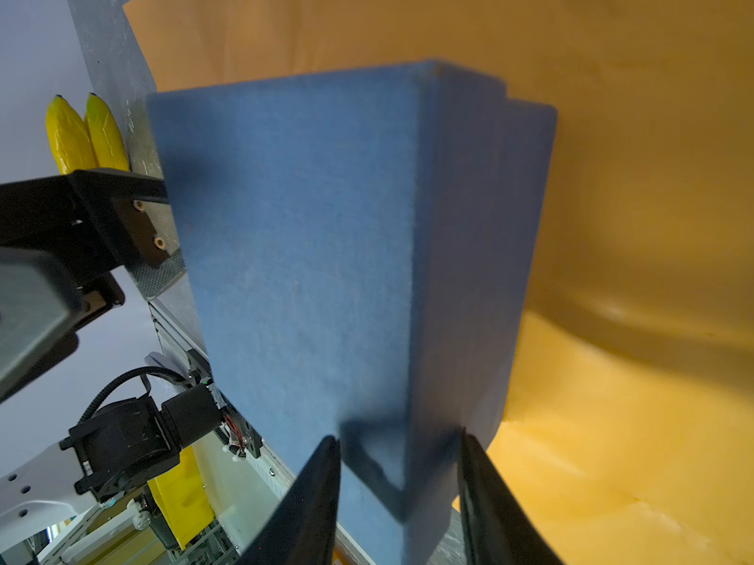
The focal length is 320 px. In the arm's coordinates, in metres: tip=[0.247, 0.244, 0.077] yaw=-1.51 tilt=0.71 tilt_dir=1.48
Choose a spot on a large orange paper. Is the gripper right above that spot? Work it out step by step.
Large orange paper: at (667, 452)
Spot straight below the gripper: (395, 453)
Gap right in the image ≈ 0.064 m
Gap up in the image ≈ -0.011 m
Image right, in the arm's axes = (cos(yaw), sin(yaw)) = (cos(-1.51), sin(-1.51)) = (0.061, -0.998)
Image up, in the arm's axes = (-sin(yaw), cos(yaw)) = (0.998, 0.061)
Move = gap right * image right + gap up * image up = 0.064 * (0.061, -0.998) + (-0.011) * (0.998, 0.061) = (-0.007, -0.065) m
Target = tip + move = (0.247, 0.244) + (-0.007, -0.065) = (0.240, 0.179) m
Length of the move = sqrt((-0.007)^2 + (-0.065)^2) = 0.065 m
Lined up (within 0.02 m)? 0.065 >= 0.02, so no
